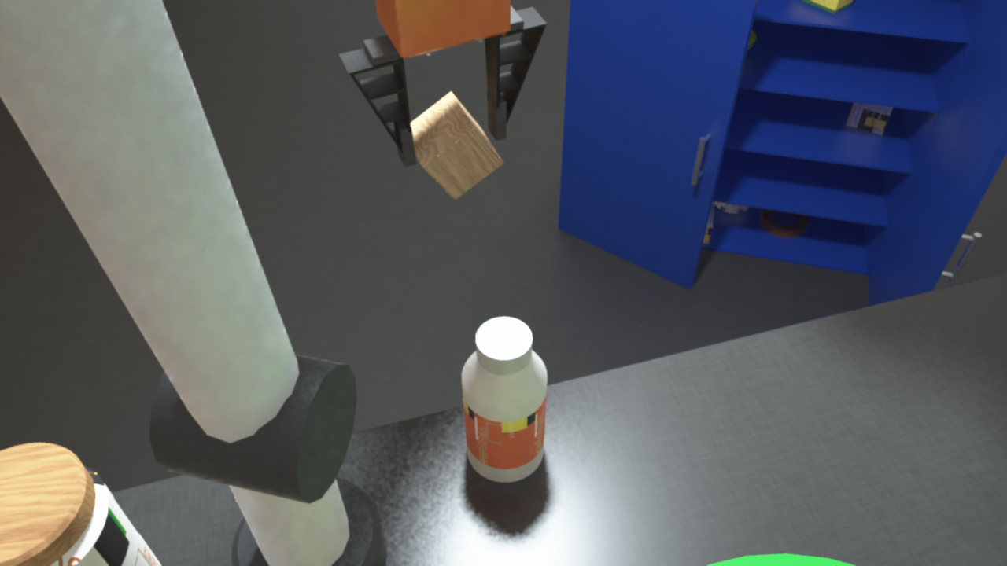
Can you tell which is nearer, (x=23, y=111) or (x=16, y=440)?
(x=23, y=111)

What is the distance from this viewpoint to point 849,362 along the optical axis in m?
0.55

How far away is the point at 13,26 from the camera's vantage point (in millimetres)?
179

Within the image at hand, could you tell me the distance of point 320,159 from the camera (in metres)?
2.10

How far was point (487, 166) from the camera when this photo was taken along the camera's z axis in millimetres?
573

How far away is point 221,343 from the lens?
0.895 ft

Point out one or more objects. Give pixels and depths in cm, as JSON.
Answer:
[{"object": "bottle", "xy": [504, 402], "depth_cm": 43.0}]

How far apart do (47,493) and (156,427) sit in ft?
0.18

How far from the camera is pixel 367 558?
1.361 ft

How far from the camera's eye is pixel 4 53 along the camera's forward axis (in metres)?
0.18

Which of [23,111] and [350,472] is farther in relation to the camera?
[350,472]

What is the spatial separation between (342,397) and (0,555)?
0.465 ft

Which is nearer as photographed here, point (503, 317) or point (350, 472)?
point (503, 317)

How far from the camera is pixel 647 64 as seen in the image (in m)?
1.47

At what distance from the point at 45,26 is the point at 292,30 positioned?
2.60 meters

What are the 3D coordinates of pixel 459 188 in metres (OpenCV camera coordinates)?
(-0.032, -0.068, 0.578)

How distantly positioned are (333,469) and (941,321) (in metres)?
0.45

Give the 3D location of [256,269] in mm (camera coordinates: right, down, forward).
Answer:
(-85, -5, 275)
